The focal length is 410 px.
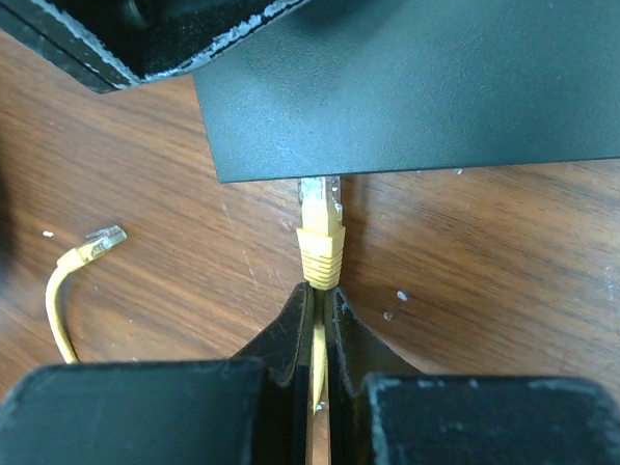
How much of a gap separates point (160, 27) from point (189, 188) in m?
0.097

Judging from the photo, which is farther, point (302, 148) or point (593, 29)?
point (302, 148)

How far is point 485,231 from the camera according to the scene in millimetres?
119

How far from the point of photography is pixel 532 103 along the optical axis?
3.16 inches

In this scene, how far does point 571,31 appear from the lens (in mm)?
74

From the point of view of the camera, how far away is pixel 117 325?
23.0cm

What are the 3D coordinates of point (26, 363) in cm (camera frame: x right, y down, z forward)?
(-21.3, 9.9, 31.0)

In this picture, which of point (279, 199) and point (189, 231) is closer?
point (279, 199)

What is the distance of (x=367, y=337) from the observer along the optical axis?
9.1 centimetres

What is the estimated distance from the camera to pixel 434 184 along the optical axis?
121 millimetres

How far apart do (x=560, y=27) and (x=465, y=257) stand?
68 mm

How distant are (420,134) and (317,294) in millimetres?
62

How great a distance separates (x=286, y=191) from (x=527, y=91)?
3.35 inches

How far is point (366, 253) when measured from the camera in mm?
140

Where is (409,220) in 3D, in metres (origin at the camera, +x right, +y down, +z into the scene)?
(0.032, -0.004, 0.129)

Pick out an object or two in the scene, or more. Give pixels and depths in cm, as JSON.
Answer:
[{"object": "yellow plug", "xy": [321, 233], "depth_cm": 12.4}]

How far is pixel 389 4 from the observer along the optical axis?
3.30 inches
